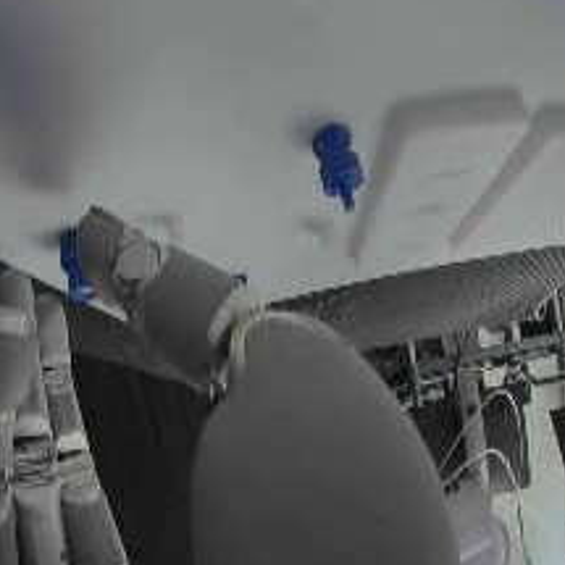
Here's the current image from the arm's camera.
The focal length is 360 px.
What's the distance to the blue peg at [340, 158] from the camera position?
A: 0.19 m B: 0.12 m
B: 0.12 m
Please report the distance between the lens and the spot at pixel [282, 279].
A: 0.25 m B: 0.76 m C: 0.44 m
A: 0.25 m
In this photo, does the spot at pixel [256, 124] lie less than 0.2 m from the point the shot was taken from?
A: Yes B: No
A: Yes
How far from the camera would you say the spot at pixel [158, 140] is?
A: 0.07 m B: 0.11 m
B: 0.11 m
What depth would a depth sensor at the camera report for the spot at pixel [361, 306]?
A: 0.22 m B: 0.37 m
B: 0.37 m
The spot at pixel [361, 311] is less than 0.75 m from camera, true?
A: No B: Yes
B: Yes
